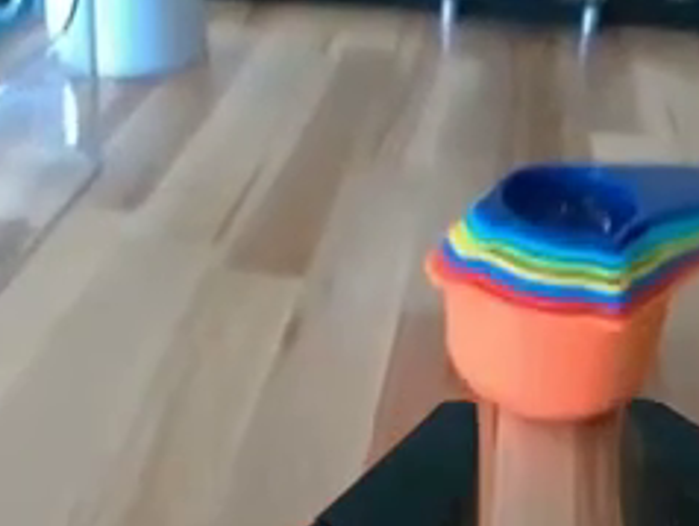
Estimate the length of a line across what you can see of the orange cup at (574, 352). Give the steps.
Real size ~ 7.4 cm
Endpoints: (445, 332), (651, 365)
Size in the image = sqrt((651 - 445)**2 + (365 - 332)**2) = 209 px
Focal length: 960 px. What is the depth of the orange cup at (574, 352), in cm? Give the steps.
Distance = focal length * real size / size in the image = 960 * 7.4 / 209 = 34.0 cm
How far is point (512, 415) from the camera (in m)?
0.35
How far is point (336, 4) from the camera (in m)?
0.74
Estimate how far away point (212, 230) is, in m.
0.45
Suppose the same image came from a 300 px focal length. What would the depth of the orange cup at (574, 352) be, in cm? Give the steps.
Distance = focal length * real size / size in the image = 300 * 7.4 / 209 = 10.6 cm
